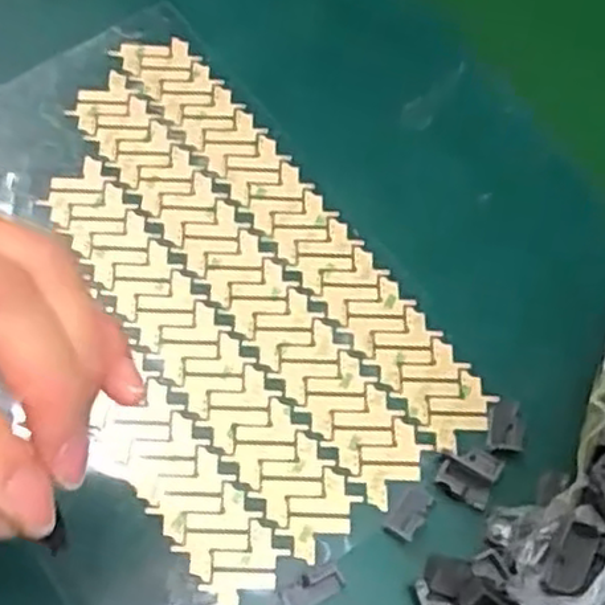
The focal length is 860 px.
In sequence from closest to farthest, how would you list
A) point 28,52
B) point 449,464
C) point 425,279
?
point 449,464 → point 425,279 → point 28,52

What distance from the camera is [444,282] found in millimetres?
359

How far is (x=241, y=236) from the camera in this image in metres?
0.362

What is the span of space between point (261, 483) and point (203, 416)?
0.034 metres

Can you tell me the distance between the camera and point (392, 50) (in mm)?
414

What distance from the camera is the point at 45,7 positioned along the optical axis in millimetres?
413

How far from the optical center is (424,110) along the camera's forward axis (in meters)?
0.402

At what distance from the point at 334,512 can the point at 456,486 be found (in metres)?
0.045

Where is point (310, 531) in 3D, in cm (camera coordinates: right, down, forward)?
(0.3, 8.3, 30.9)

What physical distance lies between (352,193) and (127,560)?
0.581ft

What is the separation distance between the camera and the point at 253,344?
1.116 ft

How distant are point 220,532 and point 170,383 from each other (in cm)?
6.1

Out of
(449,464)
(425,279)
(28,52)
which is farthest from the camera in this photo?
(28,52)

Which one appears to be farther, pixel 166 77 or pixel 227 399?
pixel 166 77

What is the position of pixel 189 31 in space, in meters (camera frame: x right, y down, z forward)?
(-0.052, -0.125, 0.404)

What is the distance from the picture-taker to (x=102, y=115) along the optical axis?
14.97 inches

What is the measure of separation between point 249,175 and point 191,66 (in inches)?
2.48

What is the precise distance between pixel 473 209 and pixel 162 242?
13.3 centimetres

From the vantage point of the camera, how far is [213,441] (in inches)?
12.65

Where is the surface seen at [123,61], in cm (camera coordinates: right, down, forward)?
(-8.2, -11.0, 39.6)

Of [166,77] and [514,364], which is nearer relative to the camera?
[514,364]

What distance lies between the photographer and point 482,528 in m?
0.315

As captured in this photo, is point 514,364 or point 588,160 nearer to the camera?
point 514,364
